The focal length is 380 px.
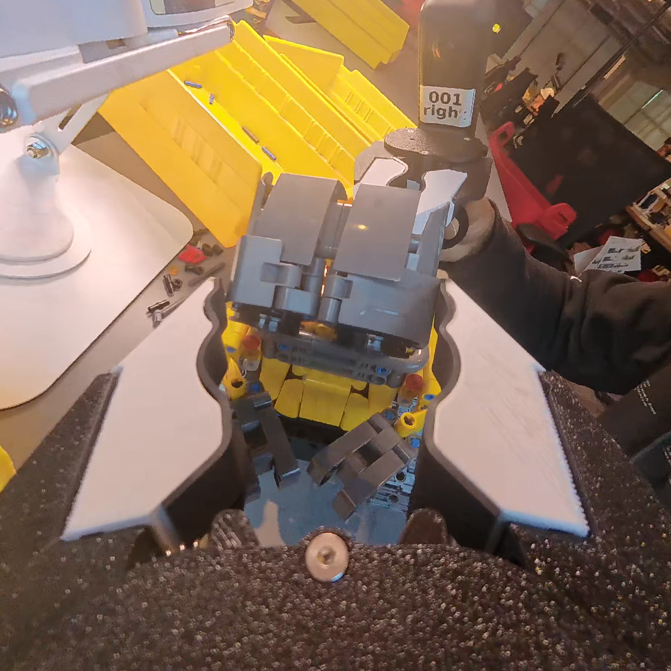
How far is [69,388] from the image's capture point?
226 mm

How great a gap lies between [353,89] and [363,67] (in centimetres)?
30.1

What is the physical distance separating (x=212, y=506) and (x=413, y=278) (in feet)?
0.31

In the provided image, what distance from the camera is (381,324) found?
12.9cm

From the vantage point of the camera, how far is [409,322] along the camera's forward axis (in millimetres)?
130

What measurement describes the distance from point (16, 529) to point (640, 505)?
101 millimetres

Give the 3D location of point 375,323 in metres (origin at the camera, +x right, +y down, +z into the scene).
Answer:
(0.014, -0.005, 0.129)

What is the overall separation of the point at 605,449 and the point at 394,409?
0.10 m

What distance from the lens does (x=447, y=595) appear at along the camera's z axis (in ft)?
0.16

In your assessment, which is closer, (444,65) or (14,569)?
(14,569)

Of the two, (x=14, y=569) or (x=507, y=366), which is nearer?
(x=14, y=569)

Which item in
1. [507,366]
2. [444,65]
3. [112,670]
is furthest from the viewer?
[444,65]

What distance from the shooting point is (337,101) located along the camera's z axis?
0.65 metres

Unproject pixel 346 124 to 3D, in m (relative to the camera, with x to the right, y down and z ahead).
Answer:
(0.014, -0.256, 0.444)

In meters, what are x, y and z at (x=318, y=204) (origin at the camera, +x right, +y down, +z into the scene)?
(-0.006, -0.049, 0.139)

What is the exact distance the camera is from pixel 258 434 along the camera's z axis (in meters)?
0.16

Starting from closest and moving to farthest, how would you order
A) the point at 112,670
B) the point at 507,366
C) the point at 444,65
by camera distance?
the point at 112,670, the point at 507,366, the point at 444,65

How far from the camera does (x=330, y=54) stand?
0.58 meters

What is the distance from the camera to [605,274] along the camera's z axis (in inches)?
16.44

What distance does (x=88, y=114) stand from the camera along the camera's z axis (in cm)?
26.3

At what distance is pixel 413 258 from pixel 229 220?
25.0 centimetres

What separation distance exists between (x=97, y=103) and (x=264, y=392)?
24.6cm
